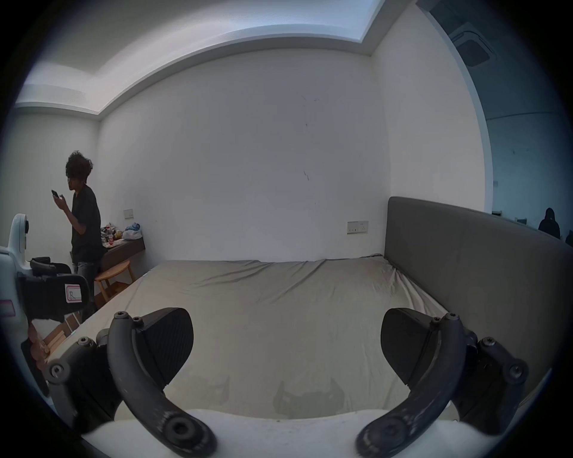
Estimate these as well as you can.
distance from camera to pixel (216,335)?
[a] 0.305 m
[b] 0.600 m
[c] 0.156 m
[d] 1.177 m

[b]

Please report the distance between the lens and pixel (349,154).
[a] 1.780 m
[b] 1.129 m
[c] 4.423 m
[d] 2.806 m

[b]

Need depth of pixel (297,228) from the camera.
[a] 2.285 m
[b] 1.275 m

[b]

Pixel (171,171) and pixel (164,250): which is further from the camera?
[a] pixel (164,250)
[b] pixel (171,171)

[a]

Ranking pixel (368,100) and pixel (315,351) by distance from the camera, which comes out farther?
[a] pixel (368,100)
[b] pixel (315,351)

[a]

